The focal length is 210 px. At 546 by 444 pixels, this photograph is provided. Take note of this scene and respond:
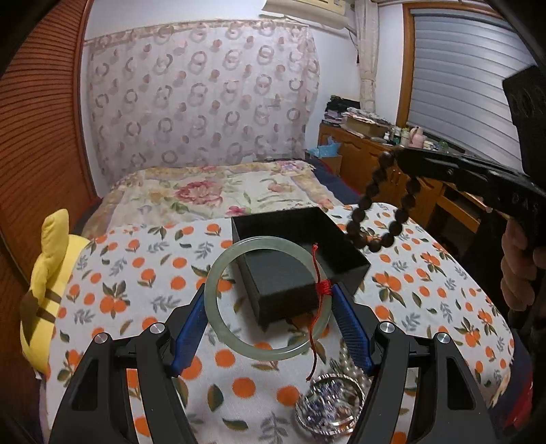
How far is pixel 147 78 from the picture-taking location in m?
1.25

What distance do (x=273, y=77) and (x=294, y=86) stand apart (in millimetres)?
234

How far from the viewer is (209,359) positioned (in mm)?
170

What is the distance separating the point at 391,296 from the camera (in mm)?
245

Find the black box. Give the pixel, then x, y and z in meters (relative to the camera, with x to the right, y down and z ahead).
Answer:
(284, 278), at (0.015, 0.058, 0.262)

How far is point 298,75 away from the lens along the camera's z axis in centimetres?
168.5

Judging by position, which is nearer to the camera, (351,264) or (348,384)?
(348,384)

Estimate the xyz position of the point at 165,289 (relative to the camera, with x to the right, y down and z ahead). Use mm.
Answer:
(-134, 71, 230)

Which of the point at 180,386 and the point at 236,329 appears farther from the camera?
the point at 236,329

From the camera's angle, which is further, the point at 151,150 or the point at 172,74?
the point at 151,150

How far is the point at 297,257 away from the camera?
12.8 cm

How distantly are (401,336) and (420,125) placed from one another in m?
2.12

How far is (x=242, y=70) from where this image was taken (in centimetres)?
152.9

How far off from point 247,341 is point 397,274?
0.786 feet

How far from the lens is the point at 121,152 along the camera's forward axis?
1.54 metres

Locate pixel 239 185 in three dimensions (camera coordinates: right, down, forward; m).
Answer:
(-0.184, -0.259, 1.144)

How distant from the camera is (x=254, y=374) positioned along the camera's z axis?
16.3 cm

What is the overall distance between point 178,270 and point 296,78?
7.152 ft
